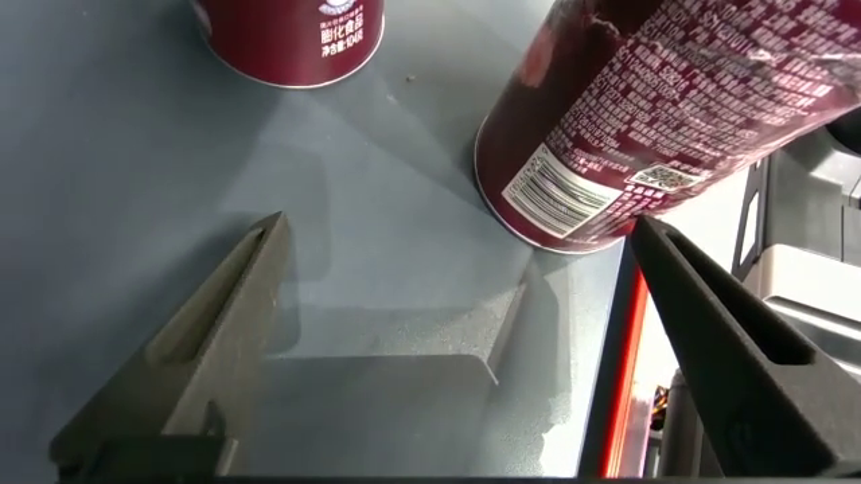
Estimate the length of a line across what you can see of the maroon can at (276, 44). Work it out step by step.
Real size ≈ 5.6 cm
Edges: (209, 44), (378, 44)
Size in pixels = 378 - 209 = 169 px
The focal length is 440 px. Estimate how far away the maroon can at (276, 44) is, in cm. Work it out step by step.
Distance = focal length * real size / size in pixels = 440 * 5.6 / 169 = 14.6 cm
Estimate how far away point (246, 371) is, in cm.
9.4
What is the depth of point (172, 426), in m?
0.068
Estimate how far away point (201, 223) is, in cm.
13.5
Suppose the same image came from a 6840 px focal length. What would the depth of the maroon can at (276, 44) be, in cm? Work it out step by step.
Distance = focal length * real size / size in pixels = 6840 * 5.6 / 169 = 226.7 cm
